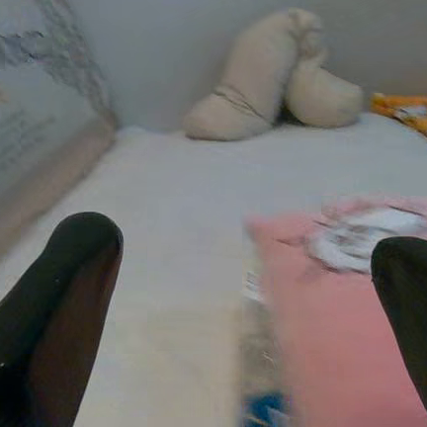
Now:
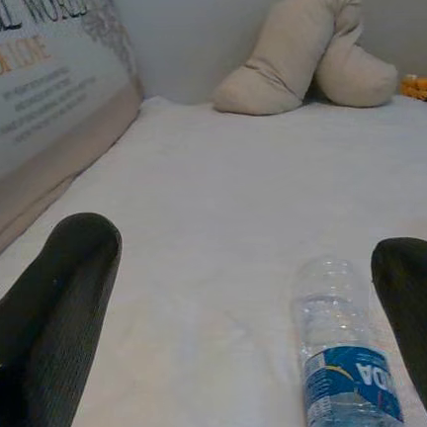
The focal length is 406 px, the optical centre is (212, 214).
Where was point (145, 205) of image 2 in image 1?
hidden
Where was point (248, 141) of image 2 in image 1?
[215, 170]
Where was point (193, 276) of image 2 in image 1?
[141, 321]
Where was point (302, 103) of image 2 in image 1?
[272, 126]
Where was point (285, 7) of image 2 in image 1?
[248, 35]
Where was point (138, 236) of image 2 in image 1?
hidden
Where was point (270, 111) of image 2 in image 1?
[239, 137]
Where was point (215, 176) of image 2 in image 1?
[178, 209]
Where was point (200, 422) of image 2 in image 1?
out of view
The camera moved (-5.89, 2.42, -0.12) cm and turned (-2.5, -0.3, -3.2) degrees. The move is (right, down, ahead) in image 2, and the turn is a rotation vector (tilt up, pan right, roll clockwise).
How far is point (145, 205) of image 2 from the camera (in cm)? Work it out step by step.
Same point in image 1: hidden, so can't triangulate
Depth ≈ 61.7 cm
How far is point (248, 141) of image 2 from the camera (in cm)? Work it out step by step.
Same point in image 1: (215, 170)
Lens distortion: small
Corrected for the turn = (215, 170) rotated by (2.5, 0.3, 3.2) degrees = (220, 152)
Disparity in x = 220 - 248 = -28 px
Pixels from centre = 220 - 212 = 8 px
Depth = (focal length × move right - pixels from centre × move ahead) / disparity = (406 × (-5.89) - 8 × (-0.12)) / (-28) = (-2391.34 - (-0.96)) / (-28) = -2390.38 / (-28) = 85.4 cm
